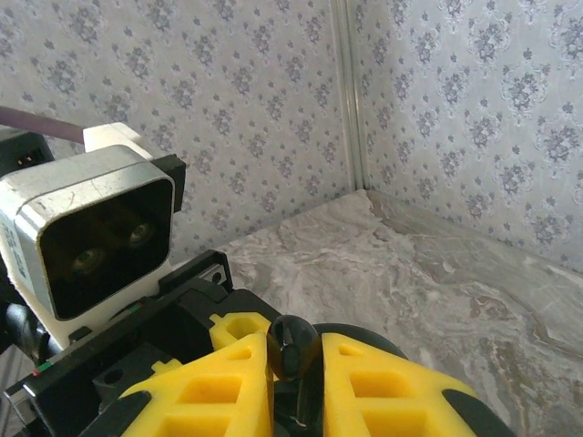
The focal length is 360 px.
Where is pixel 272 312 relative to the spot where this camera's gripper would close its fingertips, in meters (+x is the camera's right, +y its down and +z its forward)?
(-0.009, 0.002, 0.050)

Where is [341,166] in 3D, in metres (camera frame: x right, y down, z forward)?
(0.117, -0.128, 0.863)

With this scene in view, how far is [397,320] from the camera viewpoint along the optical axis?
1.510 feet

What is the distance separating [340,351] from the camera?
81 mm

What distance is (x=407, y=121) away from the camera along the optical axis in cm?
69.4

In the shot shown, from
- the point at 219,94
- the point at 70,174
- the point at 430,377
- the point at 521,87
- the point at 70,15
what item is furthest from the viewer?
the point at 219,94

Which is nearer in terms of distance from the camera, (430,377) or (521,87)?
(430,377)

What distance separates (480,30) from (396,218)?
0.336m

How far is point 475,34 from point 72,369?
0.617 metres

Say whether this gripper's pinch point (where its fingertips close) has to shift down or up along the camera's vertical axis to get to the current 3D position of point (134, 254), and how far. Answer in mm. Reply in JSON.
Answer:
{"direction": "up", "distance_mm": 24}

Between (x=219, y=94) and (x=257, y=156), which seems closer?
(x=219, y=94)

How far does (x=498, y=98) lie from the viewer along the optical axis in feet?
1.699

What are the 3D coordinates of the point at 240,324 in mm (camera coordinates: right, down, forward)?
(-20, 41, 138)

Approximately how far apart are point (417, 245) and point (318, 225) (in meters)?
0.204

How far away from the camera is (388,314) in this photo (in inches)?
18.62

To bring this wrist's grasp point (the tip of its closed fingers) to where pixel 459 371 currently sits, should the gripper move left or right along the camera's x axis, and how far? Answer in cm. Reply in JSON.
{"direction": "right", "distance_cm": 17.8}

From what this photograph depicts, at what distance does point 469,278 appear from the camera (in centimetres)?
50.7

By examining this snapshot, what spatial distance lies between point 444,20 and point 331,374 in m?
0.636

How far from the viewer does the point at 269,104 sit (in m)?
0.728

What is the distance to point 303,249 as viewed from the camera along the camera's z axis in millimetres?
651

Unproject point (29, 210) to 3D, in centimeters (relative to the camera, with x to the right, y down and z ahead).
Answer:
(-6.3, -0.2, 8.4)

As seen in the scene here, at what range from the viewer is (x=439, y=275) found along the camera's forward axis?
1.720 feet

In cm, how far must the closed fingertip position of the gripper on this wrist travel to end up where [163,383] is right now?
3.7

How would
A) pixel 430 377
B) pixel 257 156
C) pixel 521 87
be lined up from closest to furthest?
pixel 430 377, pixel 521 87, pixel 257 156

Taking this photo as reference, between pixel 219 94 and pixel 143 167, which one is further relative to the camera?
pixel 219 94

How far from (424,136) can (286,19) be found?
1.147 ft

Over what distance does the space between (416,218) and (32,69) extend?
0.687m
